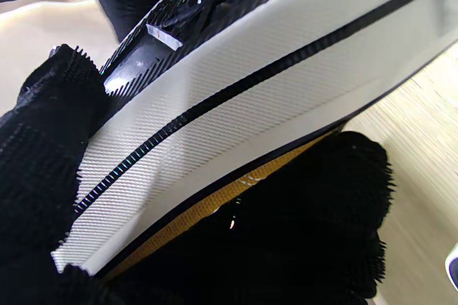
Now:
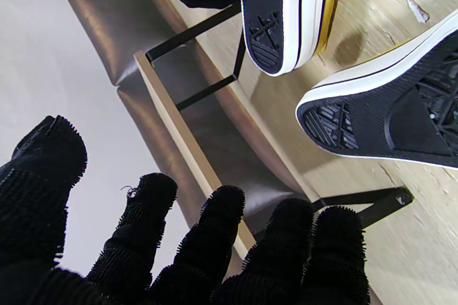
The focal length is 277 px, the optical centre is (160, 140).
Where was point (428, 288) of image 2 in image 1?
out of view
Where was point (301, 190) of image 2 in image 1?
out of view
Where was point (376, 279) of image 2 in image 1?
out of view
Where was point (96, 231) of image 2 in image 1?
out of view
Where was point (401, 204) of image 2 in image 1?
out of view
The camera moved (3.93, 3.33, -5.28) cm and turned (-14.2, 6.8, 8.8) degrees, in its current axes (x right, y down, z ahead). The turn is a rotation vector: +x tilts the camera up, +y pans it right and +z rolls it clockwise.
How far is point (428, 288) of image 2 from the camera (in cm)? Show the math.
Same point in image 1: out of view, so can't triangulate
Depth by eye: about 29.4 cm
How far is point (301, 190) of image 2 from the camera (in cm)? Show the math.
Same point in image 1: out of view, so can't triangulate
Depth by eye: about 48.6 cm
